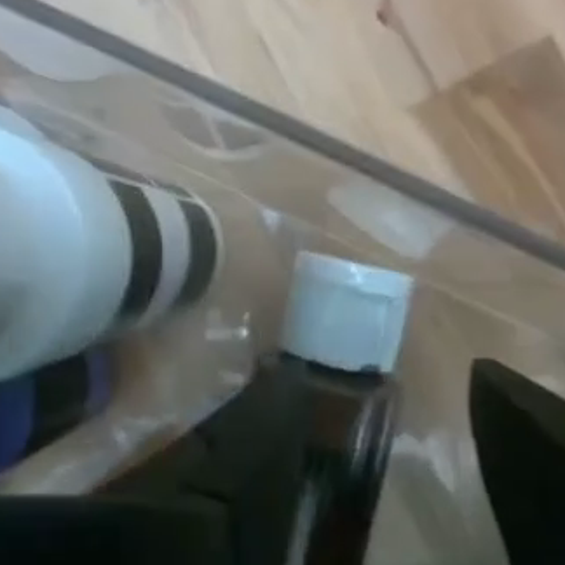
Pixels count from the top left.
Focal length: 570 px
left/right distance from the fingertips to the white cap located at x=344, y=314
left: 0.011 metres
